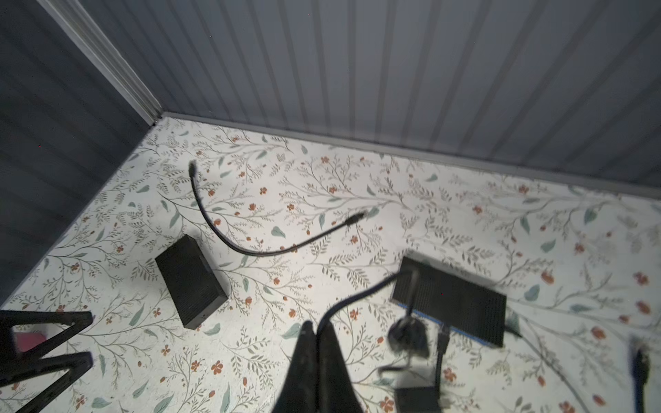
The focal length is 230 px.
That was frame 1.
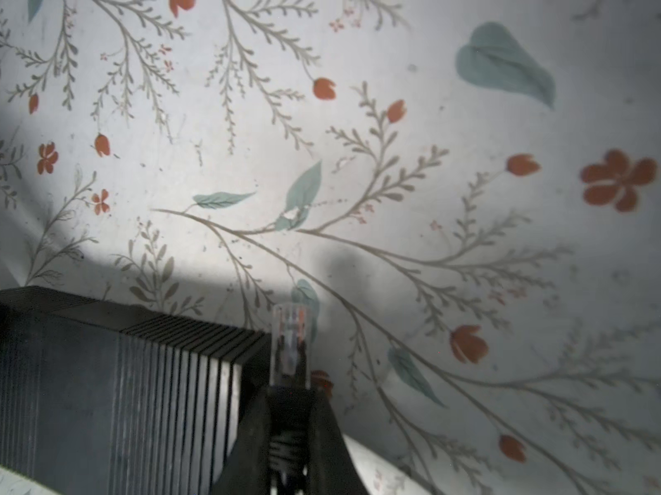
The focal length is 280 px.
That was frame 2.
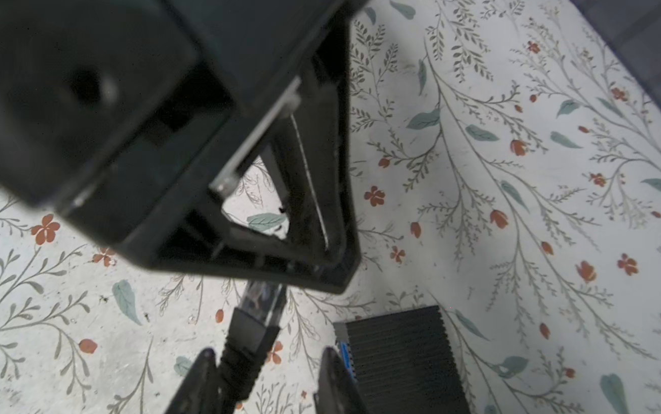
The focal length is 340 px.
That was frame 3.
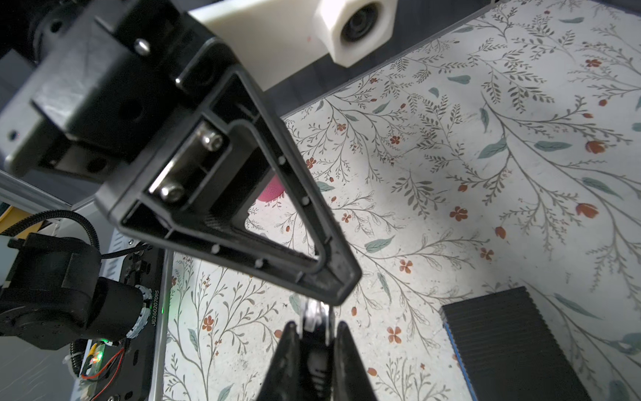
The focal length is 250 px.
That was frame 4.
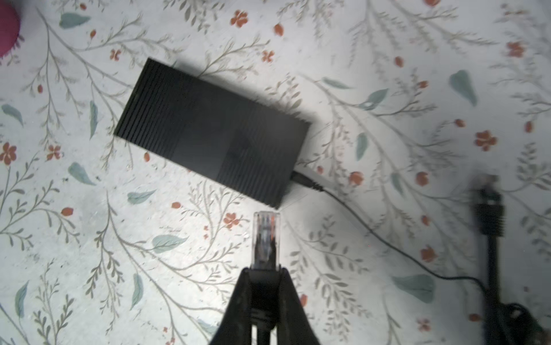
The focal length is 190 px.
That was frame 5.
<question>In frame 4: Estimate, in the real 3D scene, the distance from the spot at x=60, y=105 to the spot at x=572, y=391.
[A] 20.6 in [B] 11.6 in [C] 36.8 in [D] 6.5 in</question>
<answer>[B] 11.6 in</answer>
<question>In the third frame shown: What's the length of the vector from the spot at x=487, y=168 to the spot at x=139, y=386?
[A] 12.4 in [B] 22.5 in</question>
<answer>[A] 12.4 in</answer>
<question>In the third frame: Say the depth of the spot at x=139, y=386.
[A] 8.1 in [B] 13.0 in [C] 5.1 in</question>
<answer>[A] 8.1 in</answer>
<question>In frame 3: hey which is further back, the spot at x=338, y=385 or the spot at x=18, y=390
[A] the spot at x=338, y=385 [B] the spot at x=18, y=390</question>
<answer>[B] the spot at x=18, y=390</answer>
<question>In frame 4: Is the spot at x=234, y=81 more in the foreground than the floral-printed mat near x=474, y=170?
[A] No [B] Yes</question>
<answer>[B] Yes</answer>
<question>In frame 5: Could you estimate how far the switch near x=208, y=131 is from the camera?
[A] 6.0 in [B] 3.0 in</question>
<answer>[A] 6.0 in</answer>
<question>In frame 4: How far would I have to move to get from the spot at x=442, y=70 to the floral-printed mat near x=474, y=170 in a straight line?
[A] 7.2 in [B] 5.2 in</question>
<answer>[A] 7.2 in</answer>
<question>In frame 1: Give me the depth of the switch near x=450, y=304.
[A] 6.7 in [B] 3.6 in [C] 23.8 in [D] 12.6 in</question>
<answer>[D] 12.6 in</answer>
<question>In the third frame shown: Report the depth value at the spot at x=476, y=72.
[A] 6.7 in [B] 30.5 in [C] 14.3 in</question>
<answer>[C] 14.3 in</answer>
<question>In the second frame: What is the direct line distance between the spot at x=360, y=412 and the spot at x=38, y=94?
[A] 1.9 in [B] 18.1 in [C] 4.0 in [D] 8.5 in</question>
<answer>[D] 8.5 in</answer>
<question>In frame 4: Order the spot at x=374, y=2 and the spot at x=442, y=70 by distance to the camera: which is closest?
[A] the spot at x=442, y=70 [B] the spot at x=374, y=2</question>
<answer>[B] the spot at x=374, y=2</answer>
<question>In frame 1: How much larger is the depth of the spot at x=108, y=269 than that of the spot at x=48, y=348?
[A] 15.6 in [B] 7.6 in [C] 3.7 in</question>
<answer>[B] 7.6 in</answer>
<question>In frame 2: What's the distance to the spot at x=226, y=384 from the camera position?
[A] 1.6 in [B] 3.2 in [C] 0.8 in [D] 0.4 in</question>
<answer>[B] 3.2 in</answer>
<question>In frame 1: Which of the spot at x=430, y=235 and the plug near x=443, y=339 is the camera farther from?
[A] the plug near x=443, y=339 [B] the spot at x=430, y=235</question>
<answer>[B] the spot at x=430, y=235</answer>
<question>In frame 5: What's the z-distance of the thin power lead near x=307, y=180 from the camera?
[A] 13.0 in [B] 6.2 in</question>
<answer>[B] 6.2 in</answer>
